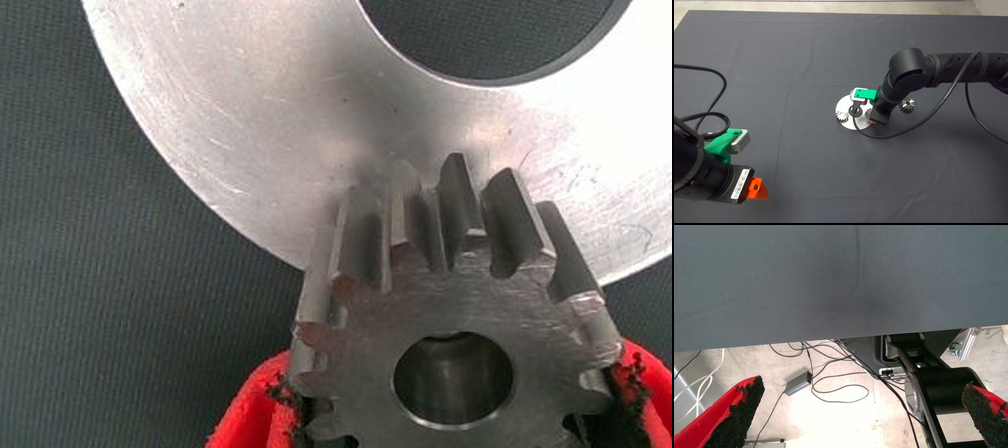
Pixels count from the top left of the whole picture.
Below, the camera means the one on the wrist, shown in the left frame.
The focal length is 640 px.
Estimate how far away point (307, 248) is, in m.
0.117
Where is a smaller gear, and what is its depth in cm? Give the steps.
Location: (451, 362)
Edges: (314, 397), (584, 263)
Span in pixels = √((584 − 314)² + (397 − 263)²) = 301 px
True span ≈ 3.7 cm
Distance from the camera = focal length × true span / span in pixels = 640 × 3.7 / 301 = 7.9 cm
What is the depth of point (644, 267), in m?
0.130
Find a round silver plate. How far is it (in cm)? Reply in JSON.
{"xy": [216, 47], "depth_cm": 10.4}
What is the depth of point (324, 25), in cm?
10.4
